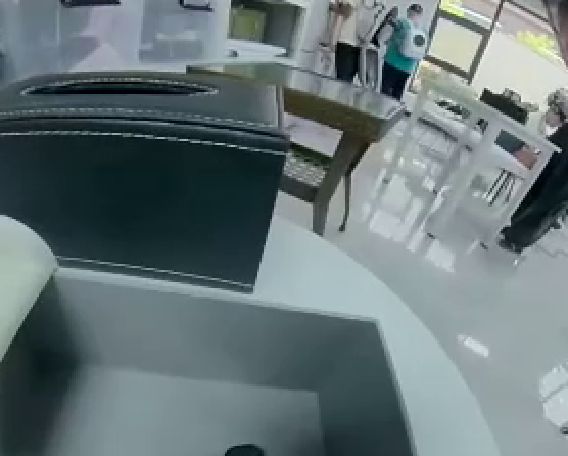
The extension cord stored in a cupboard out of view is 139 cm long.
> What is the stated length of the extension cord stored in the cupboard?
The extension cord is stated to be 139 cm long.
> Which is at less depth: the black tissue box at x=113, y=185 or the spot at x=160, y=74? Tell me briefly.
The black tissue box at x=113, y=185 is nearer.
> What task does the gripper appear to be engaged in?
Apparently picking or placing something at an open box.
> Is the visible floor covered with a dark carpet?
No, it is not.
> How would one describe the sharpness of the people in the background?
Soft and somewhat blurry.
